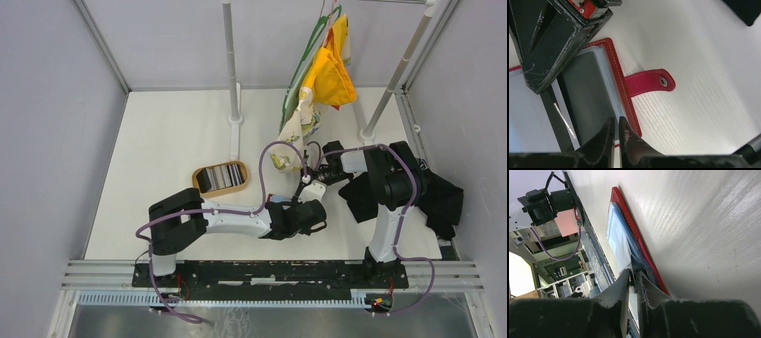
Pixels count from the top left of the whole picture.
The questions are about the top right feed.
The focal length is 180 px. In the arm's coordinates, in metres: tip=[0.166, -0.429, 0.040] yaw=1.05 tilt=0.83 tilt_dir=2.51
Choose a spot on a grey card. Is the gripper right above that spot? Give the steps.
Grey card: at (589, 96)
Spot straight below the gripper: (613, 116)
Gap right in the image ≈ -0.023 m
Gap up in the image ≈ 0.019 m
Image right, in the arm's axes = (cos(yaw), sin(yaw)) = (cos(1.05), sin(1.05)) = (0.498, 0.867)
Image up, in the arm's axes = (-sin(yaw), cos(yaw)) = (-0.867, 0.498)
Move = gap right × image right + gap up × image up = -0.023 × (0.498, 0.867) + 0.019 × (-0.867, 0.498) = (-0.028, -0.010) m
New position = tip + move = (0.166, -0.429) + (-0.028, -0.010) = (0.138, -0.439) m
Length of the move = √((-0.028)² + (-0.010)²) = 0.030 m
Lined up (within 0.02 m)? 0.030 ≥ 0.02, so no
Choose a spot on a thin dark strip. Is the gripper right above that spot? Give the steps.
Thin dark strip: at (557, 118)
Spot straight below the gripper: (613, 116)
Gap right in the image ≈ -0.052 m
Gap up in the image ≈ 0.000 m
Image right, in the arm's axes = (cos(yaw), sin(yaw)) = (cos(1.05), sin(1.05)) = (0.498, 0.867)
Image up, in the arm's axes = (-sin(yaw), cos(yaw)) = (-0.867, 0.498)
Move = gap right × image right + gap up × image up = -0.052 × (0.498, 0.867) + 0.000 × (-0.867, 0.498) = (-0.026, -0.045) m
New position = tip + move = (0.166, -0.429) + (-0.026, -0.045) = (0.140, -0.474) m
Length of the move = √((-0.026)² + (-0.045)²) = 0.052 m
Lined up (within 0.02 m)? 0.052 ≥ 0.02, so no
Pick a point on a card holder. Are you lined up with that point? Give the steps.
Card holder: at (619, 73)
Spot straight below the gripper: (613, 116)
Gap right in the image ≈ 0.006 m
Gap up in the image ≈ 0.040 m
Image right, in the arm's axes = (cos(yaw), sin(yaw)) = (cos(1.05), sin(1.05)) = (0.498, 0.867)
Image up, in the arm's axes = (-sin(yaw), cos(yaw)) = (-0.867, 0.498)
Move = gap right × image right + gap up × image up = 0.006 × (0.498, 0.867) + 0.040 × (-0.867, 0.498) = (-0.032, 0.025) m
New position = tip + move = (0.166, -0.429) + (-0.032, 0.025) = (0.134, -0.404) m
Length of the move = √((-0.032)² + 0.025²) = 0.041 m
Lined up (within 0.02 m)? 0.041 ≥ 0.02, so no
